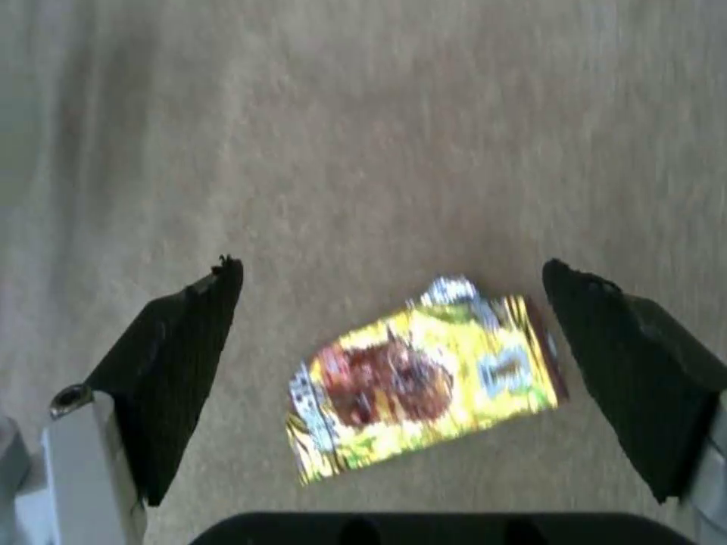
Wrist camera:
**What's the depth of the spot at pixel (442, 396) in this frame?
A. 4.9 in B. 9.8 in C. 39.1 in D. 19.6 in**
B

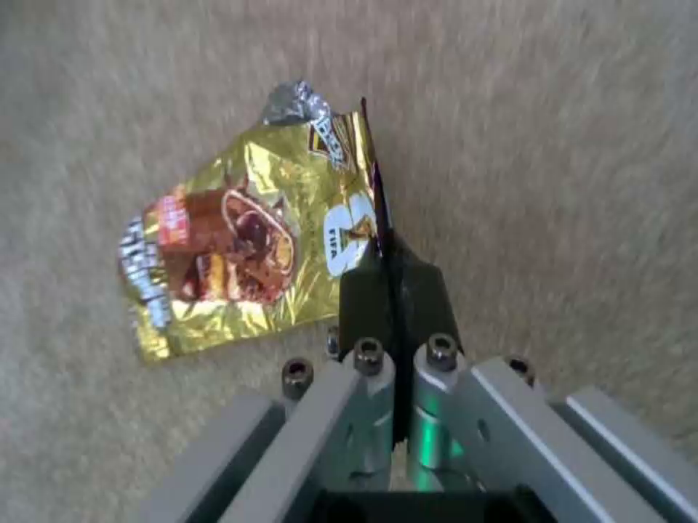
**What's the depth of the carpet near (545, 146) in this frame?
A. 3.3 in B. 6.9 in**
B

